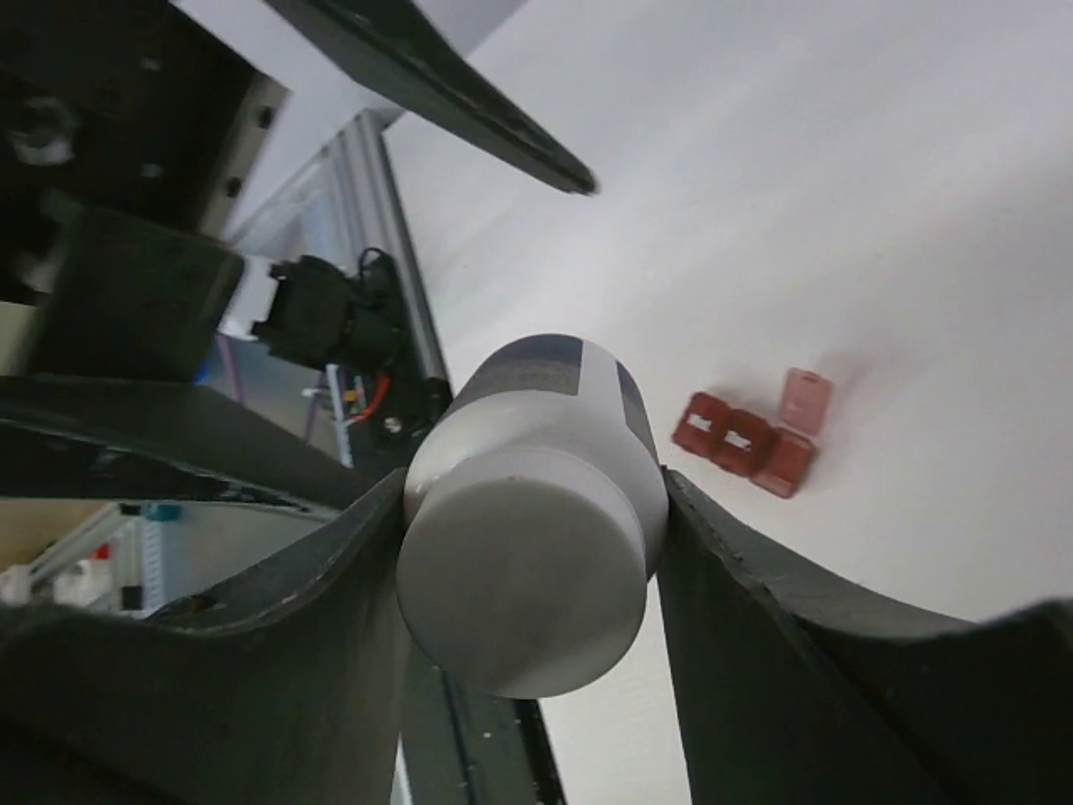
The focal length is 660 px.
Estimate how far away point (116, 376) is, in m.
0.16
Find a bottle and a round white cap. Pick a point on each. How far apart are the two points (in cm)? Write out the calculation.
Bottle: pixel (533, 498), depth ≈ 9.6 cm
Round white cap: pixel (523, 577), depth ≈ 10.0 cm
Difference across the image ≈ 1.3 cm
Depth difference = 10.0 − 9.6 = 0.4 cm
Total distance = √(difference across the image² + depth difference²) = √(1.3² + 0.4²) = 1.4 cm
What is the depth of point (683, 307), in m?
0.48
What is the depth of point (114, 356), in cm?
15.7
